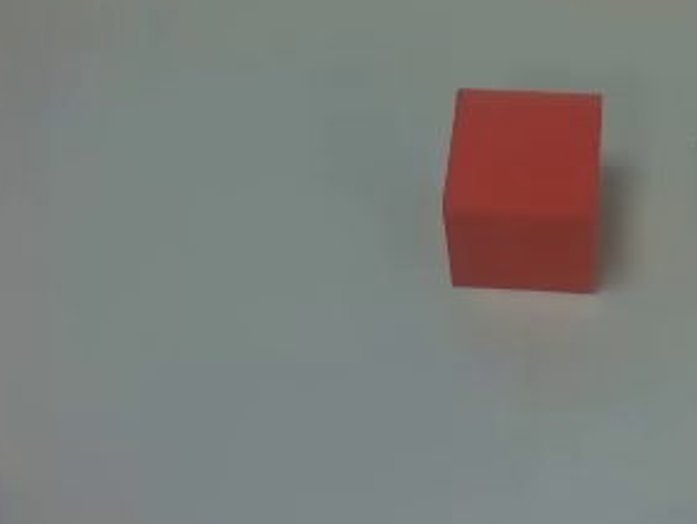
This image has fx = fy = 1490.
Confirm or deny: the red cube is wider than 8 cm.
No.
Say the depth of the red cube. Report lengths in cm. Leave out the unit.
38.4
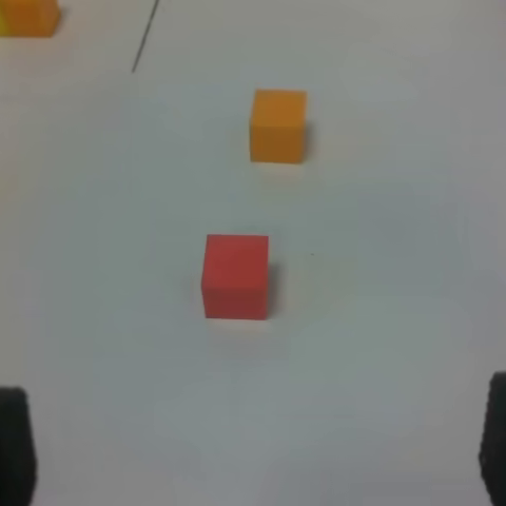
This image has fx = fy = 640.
Confirm or deny: the orange cube at (277, 115) is wider than 8.4 cm.
No.
Say the depth of the red cube at (235, 258). Report lengths in cm. Leave out the unit.
40.1
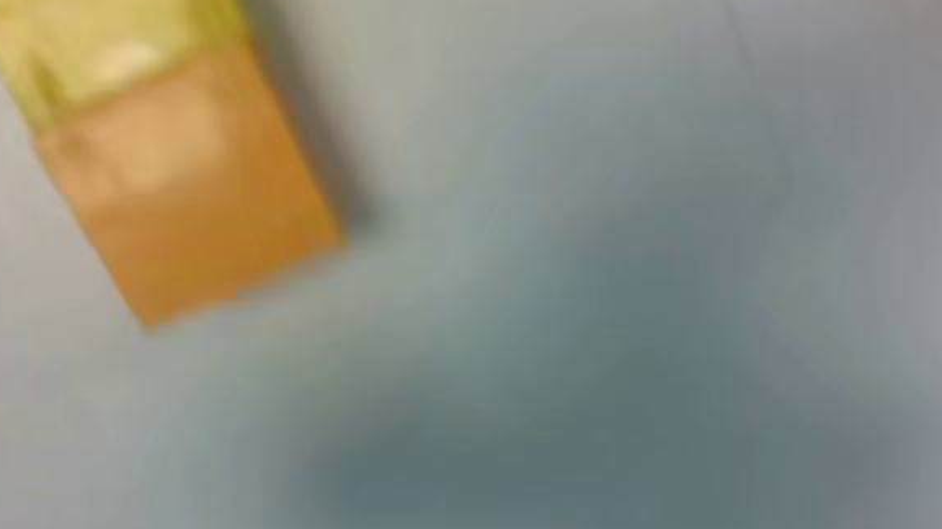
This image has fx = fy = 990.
Say the depth of the yellow block at (71, 46). Report lengths in cm. Leave out the unit.
16.8
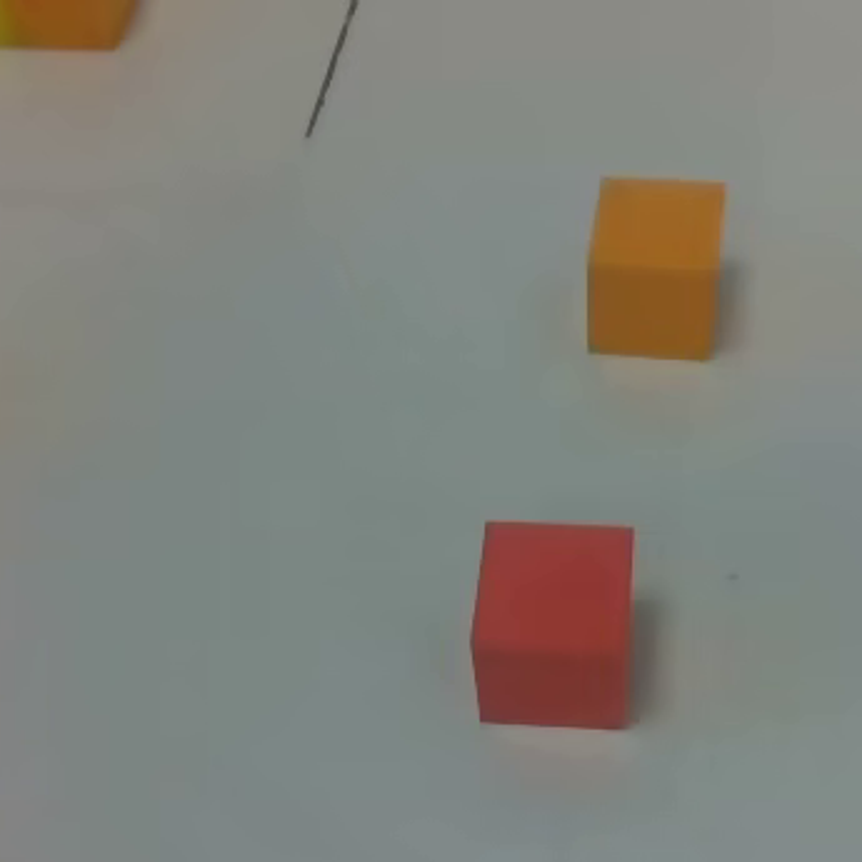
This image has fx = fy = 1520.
Say the depth of the red cube at (548, 638). Report lengths in cm. Leave out the unit.
38.6
